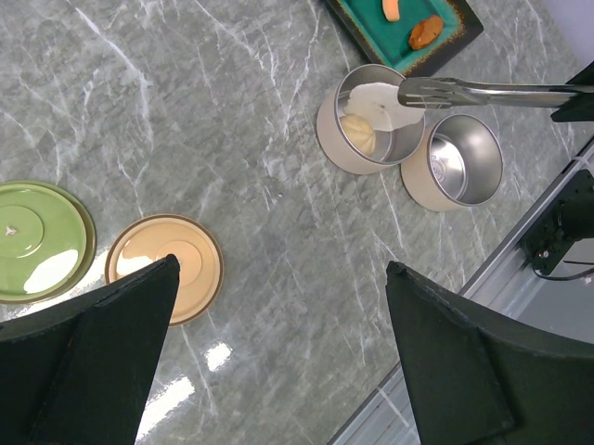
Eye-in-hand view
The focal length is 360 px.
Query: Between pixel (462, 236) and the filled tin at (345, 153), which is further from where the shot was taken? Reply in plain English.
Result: Of the filled tin at (345, 153) and pixel (462, 236), the camera is farther from pixel (462, 236).
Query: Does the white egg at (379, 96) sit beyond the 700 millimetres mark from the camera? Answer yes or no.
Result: no
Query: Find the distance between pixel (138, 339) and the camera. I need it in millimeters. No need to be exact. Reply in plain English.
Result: Pixel (138, 339) lies at roughly 113 millimetres from the camera.
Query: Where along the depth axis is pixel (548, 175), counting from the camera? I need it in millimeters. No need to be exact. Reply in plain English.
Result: The distance from the camera to pixel (548, 175) is 574 millimetres.
